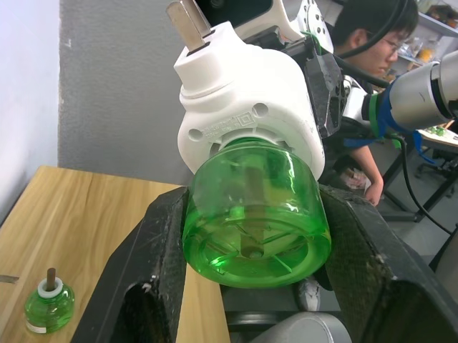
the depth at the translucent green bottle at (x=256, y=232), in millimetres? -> 77 millimetres.
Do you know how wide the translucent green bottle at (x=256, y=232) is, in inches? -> 1.5 inches.
